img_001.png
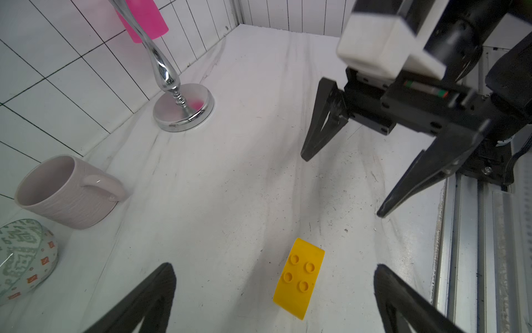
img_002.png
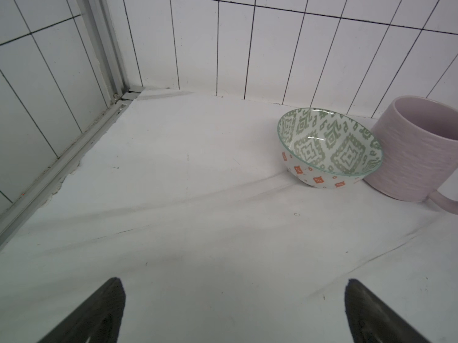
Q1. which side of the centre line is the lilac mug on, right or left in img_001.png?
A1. left

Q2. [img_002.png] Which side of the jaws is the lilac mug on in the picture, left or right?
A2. right

